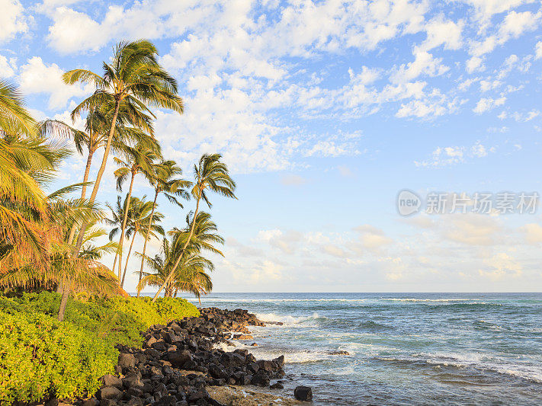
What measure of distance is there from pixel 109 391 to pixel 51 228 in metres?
4.56

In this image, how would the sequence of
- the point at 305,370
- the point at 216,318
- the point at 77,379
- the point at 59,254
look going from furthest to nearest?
the point at 216,318 > the point at 305,370 > the point at 59,254 > the point at 77,379

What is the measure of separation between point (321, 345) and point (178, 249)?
1356cm

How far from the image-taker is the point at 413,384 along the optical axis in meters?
10.9

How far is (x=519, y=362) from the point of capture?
47.6 ft

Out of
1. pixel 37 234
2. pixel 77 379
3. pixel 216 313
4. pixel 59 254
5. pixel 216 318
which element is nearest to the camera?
pixel 77 379

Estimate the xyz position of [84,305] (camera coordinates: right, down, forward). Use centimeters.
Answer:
(-769, 425, 1444)

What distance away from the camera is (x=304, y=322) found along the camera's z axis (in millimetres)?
30863

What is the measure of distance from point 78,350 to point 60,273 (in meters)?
3.55

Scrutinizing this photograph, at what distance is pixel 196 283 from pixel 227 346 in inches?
648

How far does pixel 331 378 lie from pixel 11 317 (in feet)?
29.7

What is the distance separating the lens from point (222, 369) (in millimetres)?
10940

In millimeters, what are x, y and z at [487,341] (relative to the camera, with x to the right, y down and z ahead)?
(12087, 7764, 20143)

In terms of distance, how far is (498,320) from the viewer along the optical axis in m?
31.7

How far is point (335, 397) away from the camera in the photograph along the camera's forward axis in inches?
370

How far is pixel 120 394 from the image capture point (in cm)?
741

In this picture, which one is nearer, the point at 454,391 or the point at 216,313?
the point at 454,391

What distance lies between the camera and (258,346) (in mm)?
17472

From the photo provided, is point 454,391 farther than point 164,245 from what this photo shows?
No

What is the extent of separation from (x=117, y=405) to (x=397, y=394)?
7.27 metres

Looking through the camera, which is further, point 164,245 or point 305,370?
point 164,245

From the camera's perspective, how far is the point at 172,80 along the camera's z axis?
14.8 m

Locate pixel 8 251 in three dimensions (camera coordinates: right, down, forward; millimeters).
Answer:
(-7013, 1302, 9269)
